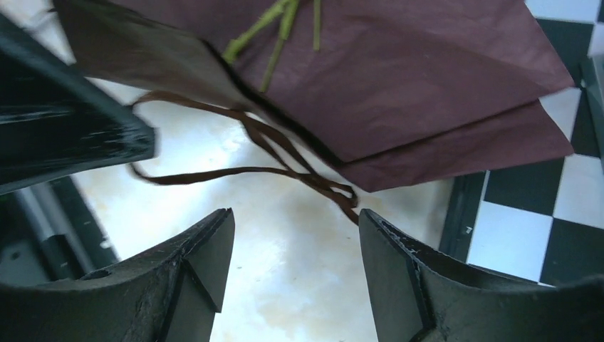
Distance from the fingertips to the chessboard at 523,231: 4.9 in.
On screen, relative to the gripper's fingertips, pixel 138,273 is lower.
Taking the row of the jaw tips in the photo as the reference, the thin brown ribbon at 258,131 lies above it.
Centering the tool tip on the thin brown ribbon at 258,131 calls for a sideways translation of 1.0 in left.
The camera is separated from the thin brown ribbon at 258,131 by 8.6 in.
